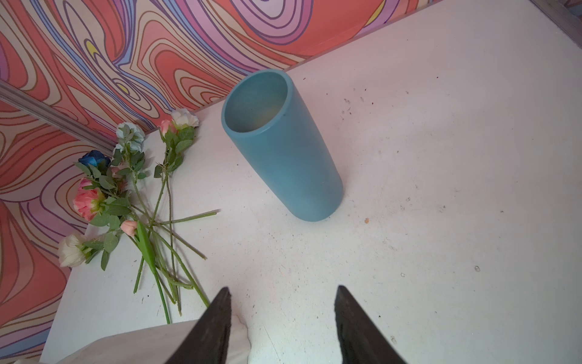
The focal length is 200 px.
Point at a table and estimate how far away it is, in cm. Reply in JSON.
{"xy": [441, 142], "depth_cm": 30.9}
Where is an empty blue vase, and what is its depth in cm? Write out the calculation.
Position in the image: (283, 151)
Edge pixels: (252, 167), (318, 129)
Apparent span = sqrt((318 - 252)^2 + (167 - 129)^2) = 76 px
True span: about 7.6 cm
Distance = focal length * true span / apparent span = 200 * 7.6 / 76 = 20.0 cm
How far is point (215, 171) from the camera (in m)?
0.49
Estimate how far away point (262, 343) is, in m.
0.30
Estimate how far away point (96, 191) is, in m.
0.56
